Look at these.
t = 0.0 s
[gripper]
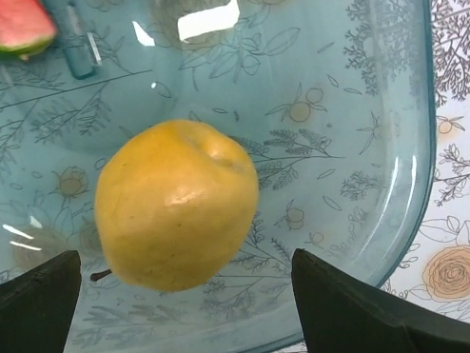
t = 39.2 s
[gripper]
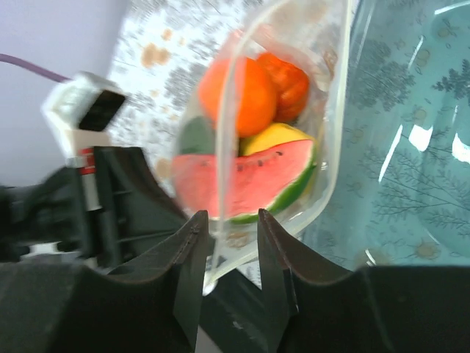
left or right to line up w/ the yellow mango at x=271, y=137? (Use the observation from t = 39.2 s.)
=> The yellow mango at x=271, y=137? right.
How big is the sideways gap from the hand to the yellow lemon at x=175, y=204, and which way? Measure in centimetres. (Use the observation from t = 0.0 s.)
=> Approximately 0.4 cm left.
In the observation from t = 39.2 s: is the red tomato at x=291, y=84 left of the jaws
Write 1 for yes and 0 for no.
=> 0
